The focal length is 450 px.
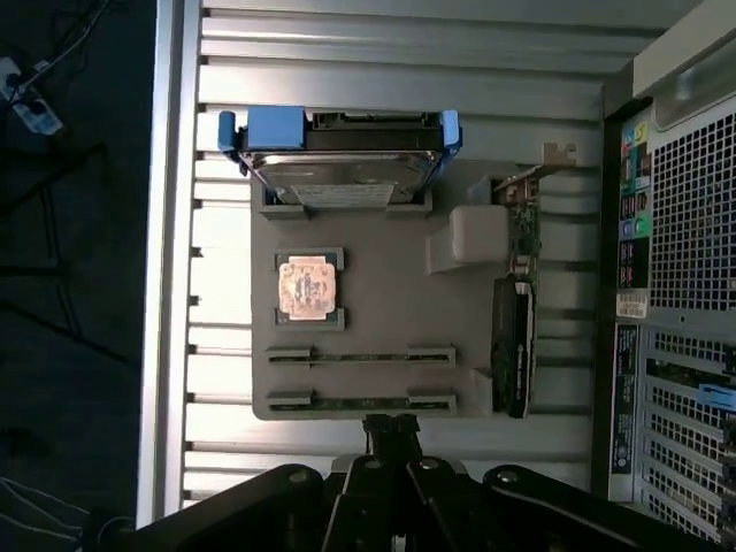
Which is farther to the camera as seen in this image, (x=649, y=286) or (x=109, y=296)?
(x=109, y=296)

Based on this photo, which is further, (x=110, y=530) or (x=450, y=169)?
(x=110, y=530)

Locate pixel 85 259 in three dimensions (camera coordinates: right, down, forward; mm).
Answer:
(-745, -59, 1189)

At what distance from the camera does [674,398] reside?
317 mm

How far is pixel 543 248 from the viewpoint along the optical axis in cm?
37.5

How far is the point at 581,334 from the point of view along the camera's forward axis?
0.375m

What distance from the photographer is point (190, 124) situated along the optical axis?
0.373m

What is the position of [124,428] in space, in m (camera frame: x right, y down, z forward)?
(-0.643, 0.390, 1.193)

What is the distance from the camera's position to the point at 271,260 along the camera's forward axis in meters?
0.352

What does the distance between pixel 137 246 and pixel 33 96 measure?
0.492 metres

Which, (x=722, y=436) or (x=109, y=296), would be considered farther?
(x=109, y=296)

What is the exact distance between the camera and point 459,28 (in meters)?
0.376

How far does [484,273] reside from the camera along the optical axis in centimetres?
36.4

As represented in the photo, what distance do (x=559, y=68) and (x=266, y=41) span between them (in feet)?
0.807

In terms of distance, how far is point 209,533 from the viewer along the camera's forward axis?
7.9cm

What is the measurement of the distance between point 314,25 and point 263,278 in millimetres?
215

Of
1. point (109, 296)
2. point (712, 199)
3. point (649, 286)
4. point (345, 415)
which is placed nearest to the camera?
point (712, 199)

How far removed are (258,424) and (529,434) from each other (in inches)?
8.82

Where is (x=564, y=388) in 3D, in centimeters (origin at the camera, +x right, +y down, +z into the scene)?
(16.4, 8.9, 37.5)

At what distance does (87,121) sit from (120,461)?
91.5 cm

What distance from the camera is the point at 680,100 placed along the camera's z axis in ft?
0.958

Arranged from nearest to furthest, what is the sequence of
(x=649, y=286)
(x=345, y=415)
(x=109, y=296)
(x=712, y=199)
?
(x=712, y=199), (x=649, y=286), (x=345, y=415), (x=109, y=296)

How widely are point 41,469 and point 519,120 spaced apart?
145.8cm
